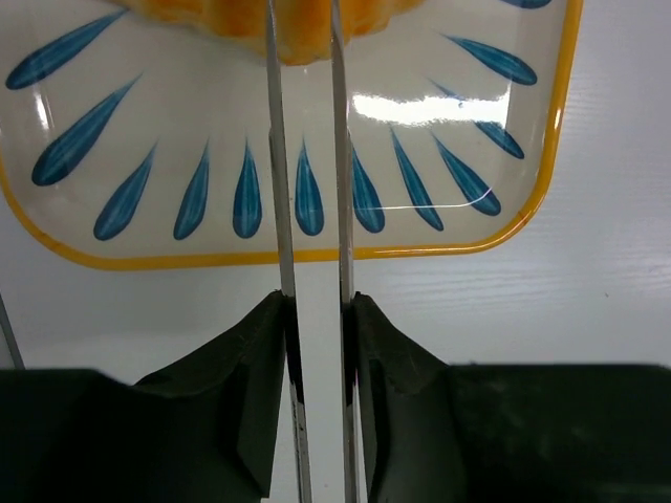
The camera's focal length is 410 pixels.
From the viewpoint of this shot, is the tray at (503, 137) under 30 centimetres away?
yes

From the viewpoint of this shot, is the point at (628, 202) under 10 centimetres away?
no

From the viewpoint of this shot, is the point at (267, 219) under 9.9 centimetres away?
no

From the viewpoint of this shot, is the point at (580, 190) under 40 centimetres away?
yes

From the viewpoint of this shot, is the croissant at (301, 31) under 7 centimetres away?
no

